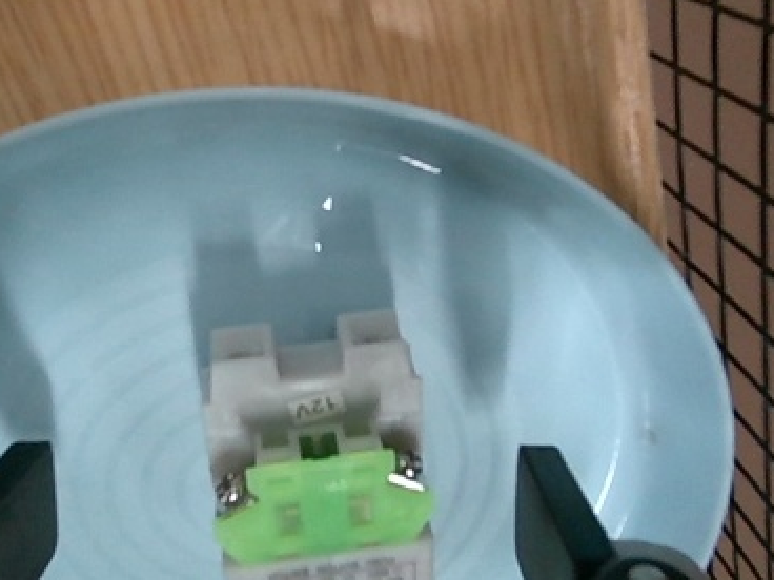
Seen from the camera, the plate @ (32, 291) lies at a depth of 14.4 cm.
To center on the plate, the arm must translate left.
